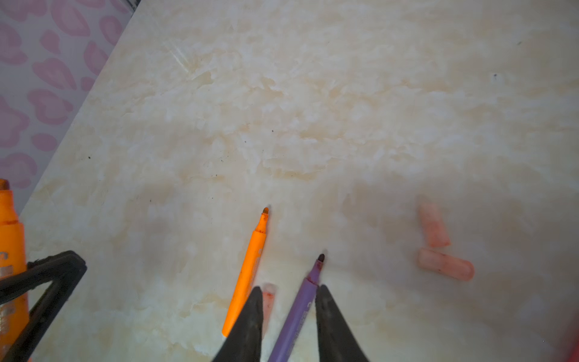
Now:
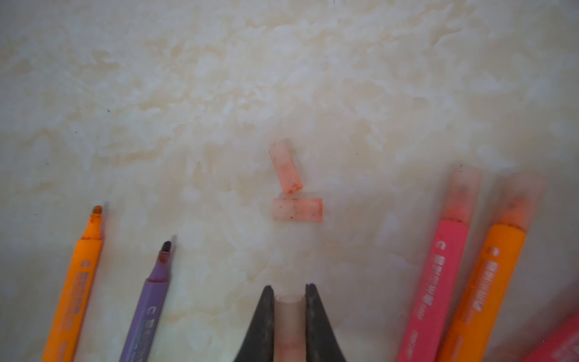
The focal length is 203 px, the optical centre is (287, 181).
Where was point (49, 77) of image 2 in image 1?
[225, 92]
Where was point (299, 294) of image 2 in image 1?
[437, 337]
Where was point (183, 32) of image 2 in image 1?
[341, 77]
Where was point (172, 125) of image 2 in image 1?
[326, 156]
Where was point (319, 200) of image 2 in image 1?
[469, 263]
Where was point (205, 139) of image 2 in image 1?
[356, 177]
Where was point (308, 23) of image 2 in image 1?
[465, 94]
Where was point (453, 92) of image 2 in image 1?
out of view
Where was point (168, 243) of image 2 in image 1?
[323, 256]
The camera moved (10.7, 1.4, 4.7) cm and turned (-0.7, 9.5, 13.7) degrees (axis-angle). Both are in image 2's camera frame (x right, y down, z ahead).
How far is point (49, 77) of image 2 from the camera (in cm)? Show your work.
Same point in image 1: (225, 92)
Lens distortion: small, but non-square pixels can throw off triangulation
Estimated depth ~ 23.5 cm
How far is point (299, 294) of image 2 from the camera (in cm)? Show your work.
Same point in image 1: (437, 337)
Lens distortion: small, but non-square pixels can throw off triangulation
Estimated depth ~ 13.8 cm
